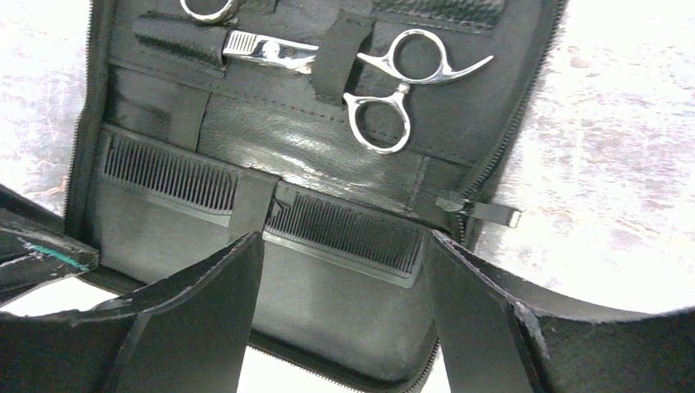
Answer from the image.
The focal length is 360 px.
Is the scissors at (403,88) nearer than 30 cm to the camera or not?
Yes.
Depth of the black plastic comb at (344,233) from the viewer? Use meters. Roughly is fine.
The depth is 0.17 m.
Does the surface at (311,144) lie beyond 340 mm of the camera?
No.
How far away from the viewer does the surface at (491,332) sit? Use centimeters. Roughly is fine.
The surface at (491,332) sits about 8 cm away.
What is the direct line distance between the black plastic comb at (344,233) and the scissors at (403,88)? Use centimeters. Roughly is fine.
Estimated: 7 cm.
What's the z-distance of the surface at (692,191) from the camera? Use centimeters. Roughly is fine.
Roughly 15 cm.
